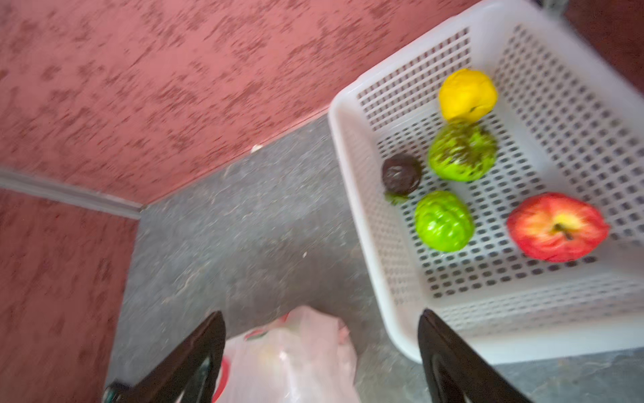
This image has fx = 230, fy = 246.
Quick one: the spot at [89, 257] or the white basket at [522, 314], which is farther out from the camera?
spot at [89, 257]

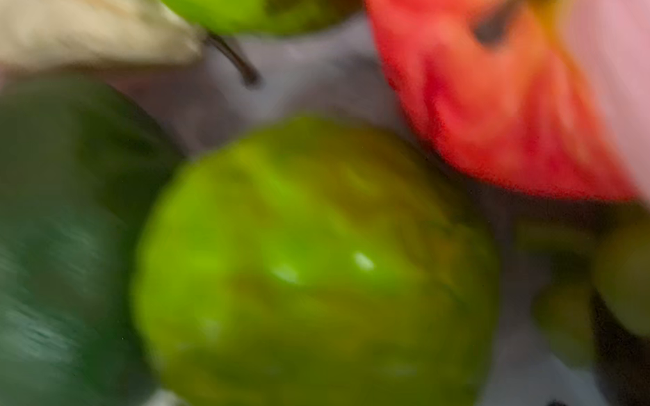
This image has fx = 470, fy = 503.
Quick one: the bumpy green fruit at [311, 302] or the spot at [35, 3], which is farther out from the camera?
spot at [35, 3]

